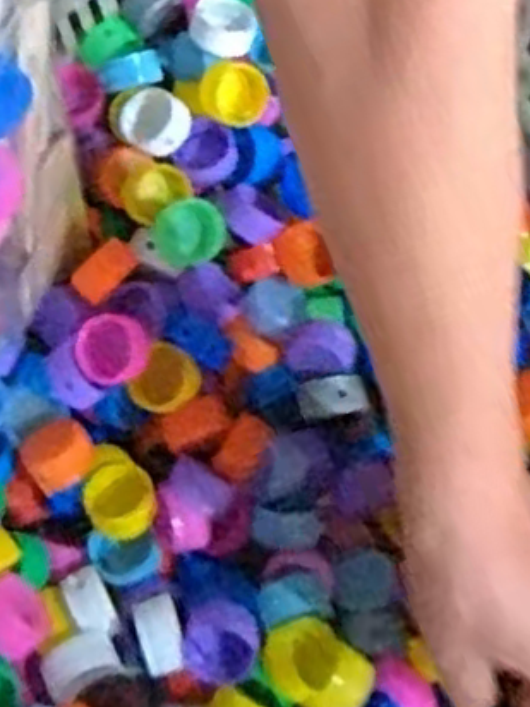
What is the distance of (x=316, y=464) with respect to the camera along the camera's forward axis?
21.30 inches

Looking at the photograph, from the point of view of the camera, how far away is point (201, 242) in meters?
0.541

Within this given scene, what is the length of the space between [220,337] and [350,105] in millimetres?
238

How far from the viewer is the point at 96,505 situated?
1.760 feet

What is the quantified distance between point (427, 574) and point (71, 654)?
0.178 meters

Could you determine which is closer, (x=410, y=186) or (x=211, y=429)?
(x=410, y=186)

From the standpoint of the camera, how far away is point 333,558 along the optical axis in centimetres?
53.6

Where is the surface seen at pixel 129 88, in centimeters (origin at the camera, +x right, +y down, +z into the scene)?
(-7.1, -13.8, 55.5)

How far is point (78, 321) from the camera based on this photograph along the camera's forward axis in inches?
21.11

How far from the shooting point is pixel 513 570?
0.422 meters

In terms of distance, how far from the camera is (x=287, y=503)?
53.9 centimetres

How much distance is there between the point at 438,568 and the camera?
0.411 meters

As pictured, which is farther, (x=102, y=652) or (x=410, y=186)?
(x=102, y=652)

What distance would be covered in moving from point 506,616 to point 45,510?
23.2 centimetres

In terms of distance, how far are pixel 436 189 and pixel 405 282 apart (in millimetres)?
35

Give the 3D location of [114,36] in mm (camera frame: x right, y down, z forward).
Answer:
(-80, -166, 553)

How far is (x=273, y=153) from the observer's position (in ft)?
1.811

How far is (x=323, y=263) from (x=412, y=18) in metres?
0.260

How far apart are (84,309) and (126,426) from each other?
62mm

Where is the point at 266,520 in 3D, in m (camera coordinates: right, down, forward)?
(0.001, 0.077, 0.537)
